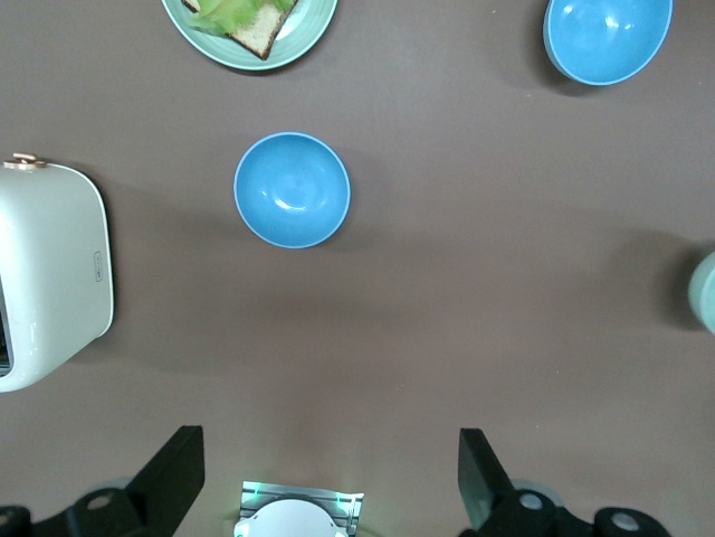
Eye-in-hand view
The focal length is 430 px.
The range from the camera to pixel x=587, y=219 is 58.0 centimeters.
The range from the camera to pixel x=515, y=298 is 61.2 centimeters.
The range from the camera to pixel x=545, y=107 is 53.5 centimeters.
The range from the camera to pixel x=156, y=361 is 62.4 centimeters.
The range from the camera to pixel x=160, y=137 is 53.0 centimeters.
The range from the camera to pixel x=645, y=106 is 53.8 centimeters.
